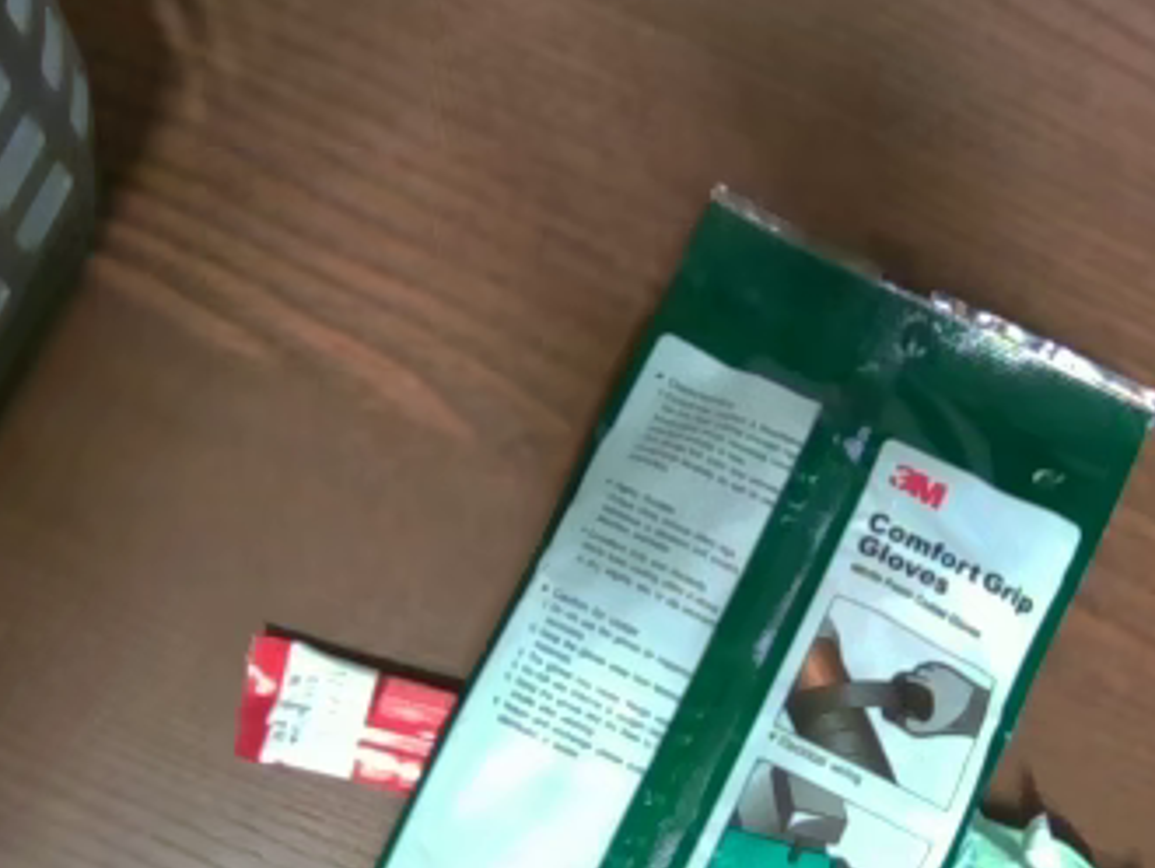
**Question:** Depth estimate for the small red packet at [348, 712], please. Measure in meters.
**Answer:** Approximately 0.304m.

**Question:** Can you estimate how wide the small red packet at [348, 712] actually is? Measure in meters.
**Answer:** Roughly 0.032m.

**Question:** Give an estimate of the overall length of the small red packet at [348, 712]. Measure in meters.
**Answer:** 0.052m end to end.

